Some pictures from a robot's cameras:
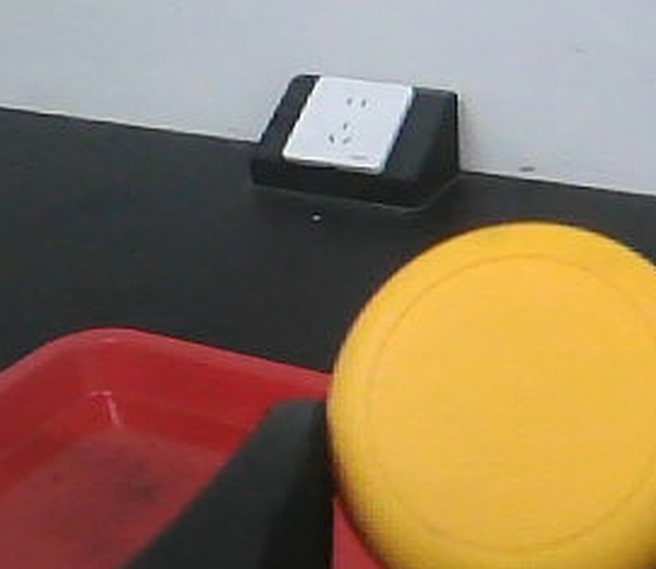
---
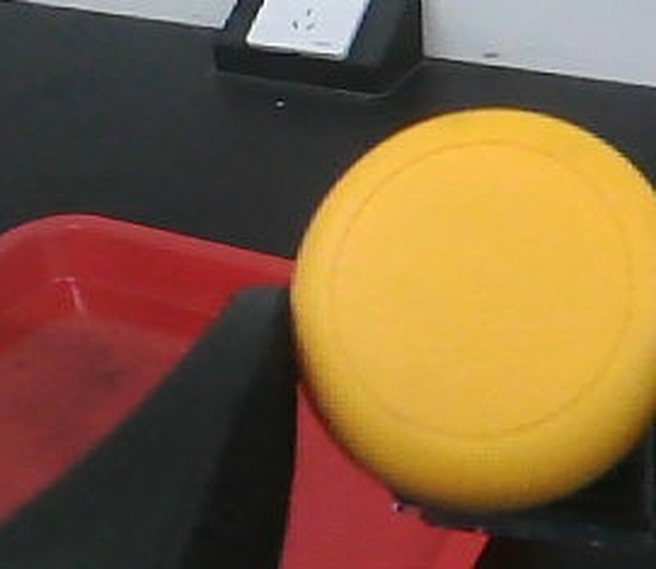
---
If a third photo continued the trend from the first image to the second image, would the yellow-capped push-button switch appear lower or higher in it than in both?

higher

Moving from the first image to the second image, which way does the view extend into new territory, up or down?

down

